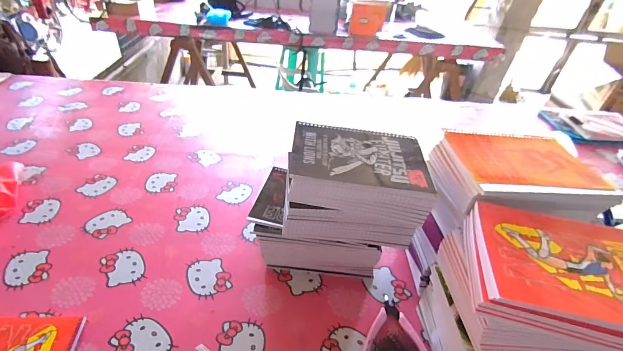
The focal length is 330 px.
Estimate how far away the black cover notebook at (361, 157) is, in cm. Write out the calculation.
Edge pixels: (290, 154), (428, 171)
Actual span ≈ 21.0 cm
Span in the image = √((428 − 290)² + (171 − 154)²) = 139 px
Depth = focal length × actual span / span in the image = 330 × 21.0 / 139 = 49.9 cm
